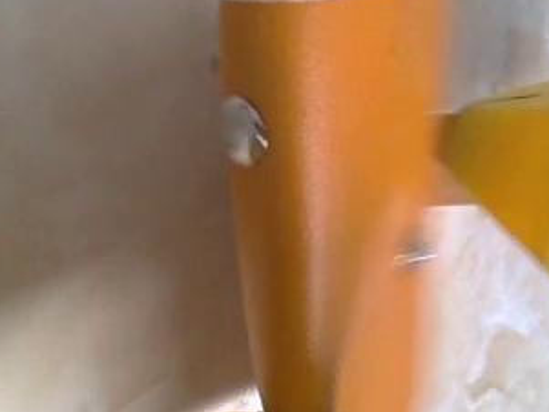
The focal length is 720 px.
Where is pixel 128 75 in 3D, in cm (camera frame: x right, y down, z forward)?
(-2.4, -2.2, 11.9)

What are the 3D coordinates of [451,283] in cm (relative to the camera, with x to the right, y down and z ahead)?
(5.6, 2.4, 22.5)

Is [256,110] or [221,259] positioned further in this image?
[221,259]

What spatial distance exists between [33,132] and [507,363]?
0.22 meters

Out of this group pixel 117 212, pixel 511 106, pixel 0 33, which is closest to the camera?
pixel 0 33

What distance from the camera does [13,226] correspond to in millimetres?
110

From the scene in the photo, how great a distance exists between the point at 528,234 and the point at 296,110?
86mm

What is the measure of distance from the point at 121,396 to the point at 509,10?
164 mm

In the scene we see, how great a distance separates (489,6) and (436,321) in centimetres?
9.7

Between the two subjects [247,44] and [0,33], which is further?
[0,33]

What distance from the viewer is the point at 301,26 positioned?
2.73 inches

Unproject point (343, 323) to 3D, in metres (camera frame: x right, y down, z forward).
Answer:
(0.008, 0.013, 0.083)

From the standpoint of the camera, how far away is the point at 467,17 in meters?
0.20

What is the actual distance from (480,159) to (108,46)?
81mm

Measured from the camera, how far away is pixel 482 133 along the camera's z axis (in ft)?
0.49

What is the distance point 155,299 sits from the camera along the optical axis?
0.438ft

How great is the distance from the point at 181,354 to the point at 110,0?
2.68 inches

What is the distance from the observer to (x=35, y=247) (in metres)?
0.11

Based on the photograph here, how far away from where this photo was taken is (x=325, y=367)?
8.3 centimetres

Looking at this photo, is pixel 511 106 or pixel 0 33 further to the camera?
pixel 511 106

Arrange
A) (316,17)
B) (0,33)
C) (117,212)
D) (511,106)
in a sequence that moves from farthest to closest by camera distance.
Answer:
1. (511,106)
2. (117,212)
3. (0,33)
4. (316,17)

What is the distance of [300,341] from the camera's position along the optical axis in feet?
0.27

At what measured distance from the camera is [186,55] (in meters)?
0.13
